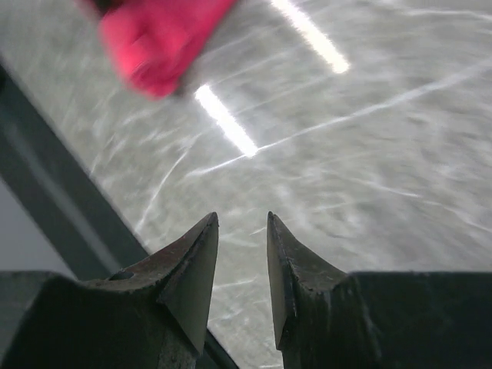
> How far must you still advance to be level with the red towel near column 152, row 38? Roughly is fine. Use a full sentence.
For the fingertips to be even with the red towel near column 152, row 38, the arm must advance 0.19 meters.
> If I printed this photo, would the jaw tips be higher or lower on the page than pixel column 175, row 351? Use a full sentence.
In the photo, the jaw tips appear higher than pixel column 175, row 351.
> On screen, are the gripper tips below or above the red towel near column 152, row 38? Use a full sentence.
The gripper tips appear below the red towel near column 152, row 38 in the frame.
